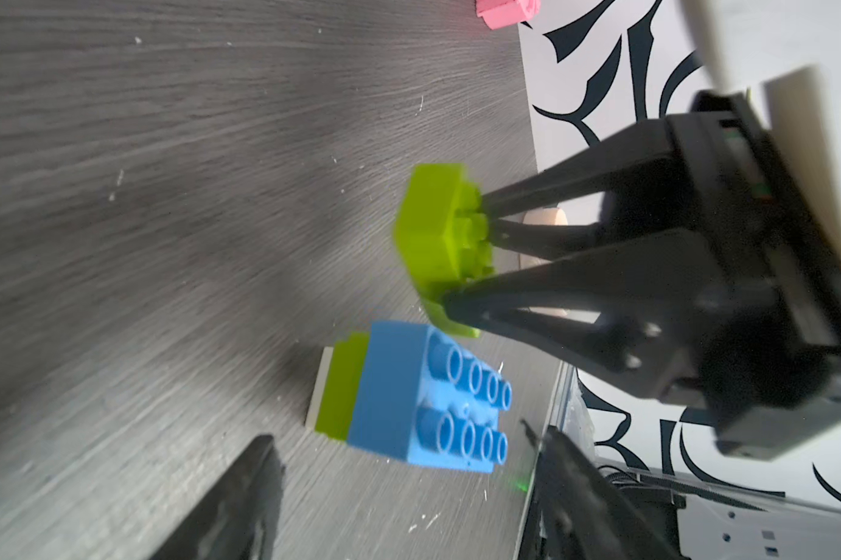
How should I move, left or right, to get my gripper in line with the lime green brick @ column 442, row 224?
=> right
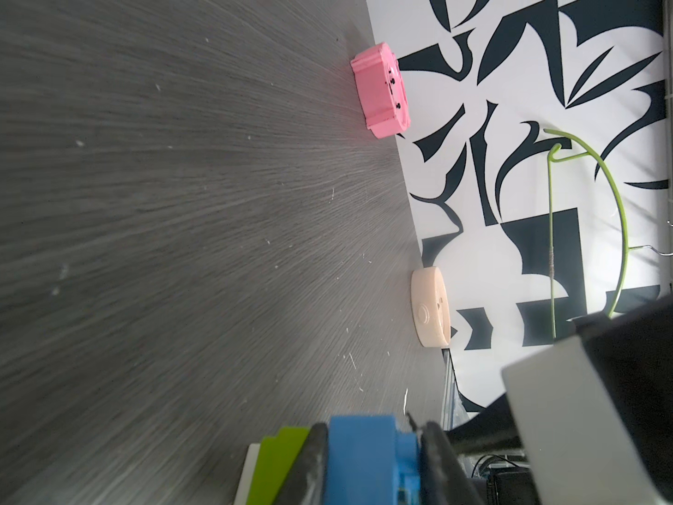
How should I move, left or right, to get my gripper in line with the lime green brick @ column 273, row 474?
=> left
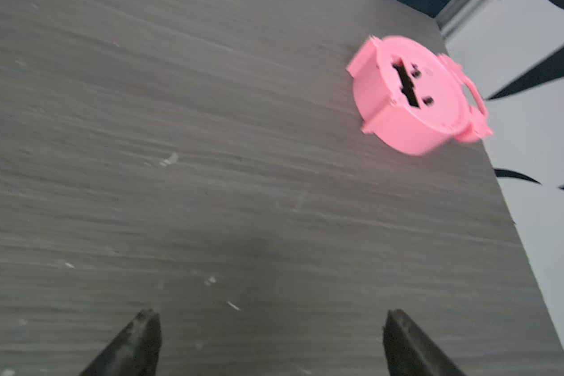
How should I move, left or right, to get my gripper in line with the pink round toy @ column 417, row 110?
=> right
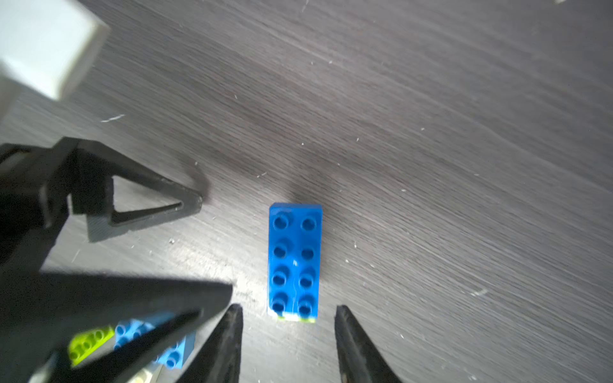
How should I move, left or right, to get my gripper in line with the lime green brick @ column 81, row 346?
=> left
